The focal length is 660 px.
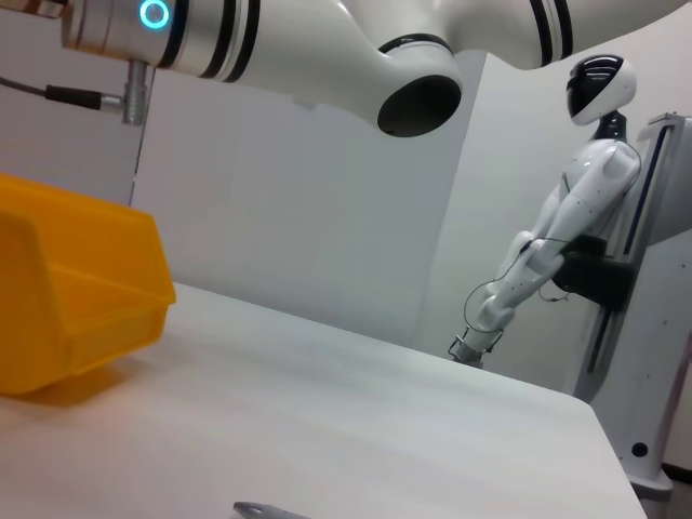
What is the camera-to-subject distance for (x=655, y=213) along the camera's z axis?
1.832 meters

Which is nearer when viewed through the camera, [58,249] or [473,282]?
[58,249]

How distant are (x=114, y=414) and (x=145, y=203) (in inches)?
18.02

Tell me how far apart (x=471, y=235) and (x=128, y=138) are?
1713mm

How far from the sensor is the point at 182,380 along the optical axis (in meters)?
0.521

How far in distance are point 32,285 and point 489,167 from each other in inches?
82.60

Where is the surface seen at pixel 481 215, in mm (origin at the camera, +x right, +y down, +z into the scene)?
(510, -168, 2354)

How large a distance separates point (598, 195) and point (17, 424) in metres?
1.671

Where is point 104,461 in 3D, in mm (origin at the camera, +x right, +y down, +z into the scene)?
(-133, 113, 379)

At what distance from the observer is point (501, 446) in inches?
21.46

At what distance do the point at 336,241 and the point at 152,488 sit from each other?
0.482 meters

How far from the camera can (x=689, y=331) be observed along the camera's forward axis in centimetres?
180.8

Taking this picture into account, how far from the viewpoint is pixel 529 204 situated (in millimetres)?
2328

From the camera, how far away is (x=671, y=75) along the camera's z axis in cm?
226.2

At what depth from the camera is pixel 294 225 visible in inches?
32.19

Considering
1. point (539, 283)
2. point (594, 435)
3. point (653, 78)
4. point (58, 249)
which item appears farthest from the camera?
point (653, 78)

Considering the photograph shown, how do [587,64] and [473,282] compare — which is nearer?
[587,64]

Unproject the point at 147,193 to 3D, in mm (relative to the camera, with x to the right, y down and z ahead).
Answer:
(-245, -89, 846)

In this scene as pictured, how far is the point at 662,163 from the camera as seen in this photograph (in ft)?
6.025

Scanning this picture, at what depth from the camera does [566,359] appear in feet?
7.543

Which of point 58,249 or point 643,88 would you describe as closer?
point 58,249

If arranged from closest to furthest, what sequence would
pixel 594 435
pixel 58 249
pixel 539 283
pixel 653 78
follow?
pixel 58 249
pixel 594 435
pixel 539 283
pixel 653 78

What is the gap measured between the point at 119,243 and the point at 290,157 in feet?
1.095
